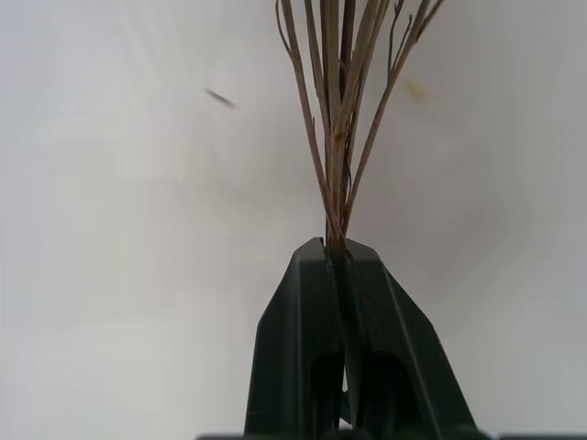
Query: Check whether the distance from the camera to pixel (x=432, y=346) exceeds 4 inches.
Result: No.
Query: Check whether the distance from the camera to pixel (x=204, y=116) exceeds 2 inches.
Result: Yes.
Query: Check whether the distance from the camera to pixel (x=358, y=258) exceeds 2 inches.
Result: Yes.
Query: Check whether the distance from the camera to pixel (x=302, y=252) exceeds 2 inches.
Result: Yes.
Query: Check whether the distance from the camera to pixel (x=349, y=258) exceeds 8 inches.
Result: No.
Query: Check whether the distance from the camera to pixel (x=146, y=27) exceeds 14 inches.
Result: No.
